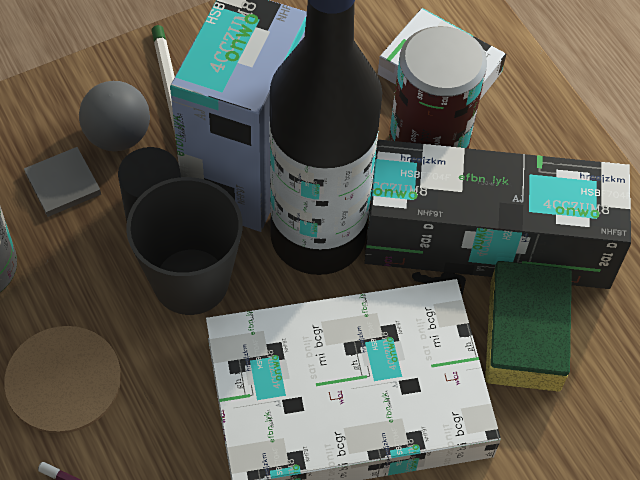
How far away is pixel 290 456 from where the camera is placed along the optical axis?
0.92 metres

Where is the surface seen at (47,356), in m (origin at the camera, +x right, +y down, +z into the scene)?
(-0.203, 0.087, 0.983)

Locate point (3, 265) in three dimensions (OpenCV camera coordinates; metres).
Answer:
(-0.237, 0.019, 0.989)

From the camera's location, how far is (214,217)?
994 millimetres

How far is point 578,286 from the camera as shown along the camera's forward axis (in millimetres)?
1031

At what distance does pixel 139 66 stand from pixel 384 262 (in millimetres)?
281

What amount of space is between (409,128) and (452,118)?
0.04 metres

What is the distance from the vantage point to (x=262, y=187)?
1.00 meters

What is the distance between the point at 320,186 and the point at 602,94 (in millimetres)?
1357

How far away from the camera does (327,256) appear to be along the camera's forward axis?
39.58 inches

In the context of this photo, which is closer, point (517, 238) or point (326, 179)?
point (326, 179)

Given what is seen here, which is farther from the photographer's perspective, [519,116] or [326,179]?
[519,116]

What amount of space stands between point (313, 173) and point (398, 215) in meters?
0.10

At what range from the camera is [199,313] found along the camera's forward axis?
3.307ft

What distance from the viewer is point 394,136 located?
3.462 ft

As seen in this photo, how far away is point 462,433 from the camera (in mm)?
928

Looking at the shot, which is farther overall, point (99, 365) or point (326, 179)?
point (99, 365)
